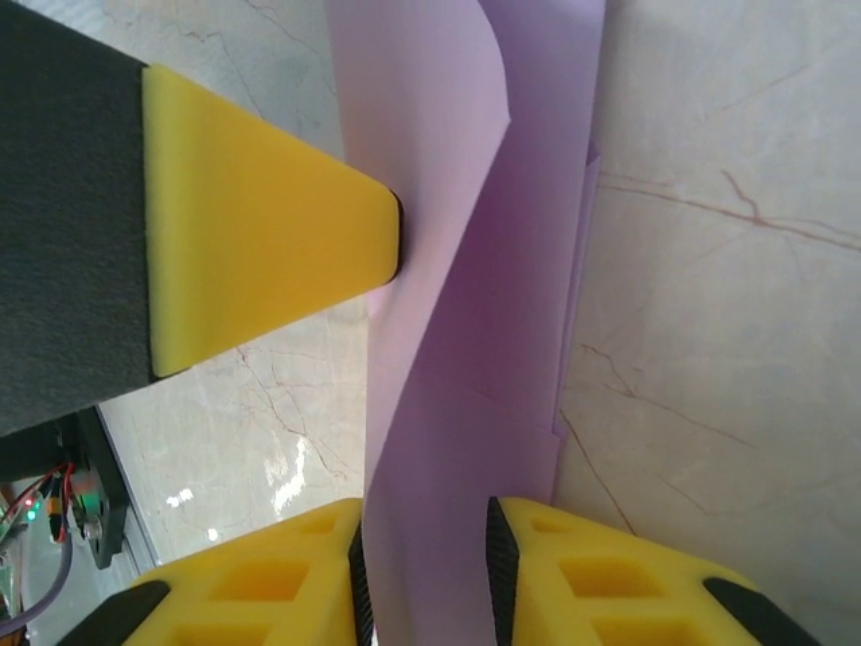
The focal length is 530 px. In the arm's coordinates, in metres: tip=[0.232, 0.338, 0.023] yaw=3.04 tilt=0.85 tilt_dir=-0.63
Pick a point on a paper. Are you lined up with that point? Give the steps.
Paper: at (471, 329)
Spot straight below the gripper: (473, 505)
Error right in the image ~ 0.001 m
Error up in the image ~ 0.034 m
Image right, in the arm's axes = (cos(yaw), sin(yaw)) = (cos(3.04), sin(3.04)) = (-0.995, 0.101)
Image up, in the arm's axes = (-sin(yaw), cos(yaw)) = (-0.101, -0.995)
Move = error right * image right + error up * image up = 0.001 * (-0.995, 0.101) + 0.034 * (-0.101, -0.995) = (-0.004, -0.034) m
Target = tip + move = (0.232, 0.338) + (-0.004, -0.034) = (0.228, 0.304) m
Length of the move = sqrt((-0.004)**2 + (-0.034)**2) = 0.034 m
Lined up (within 0.02 m)? 0.034 >= 0.02, so no
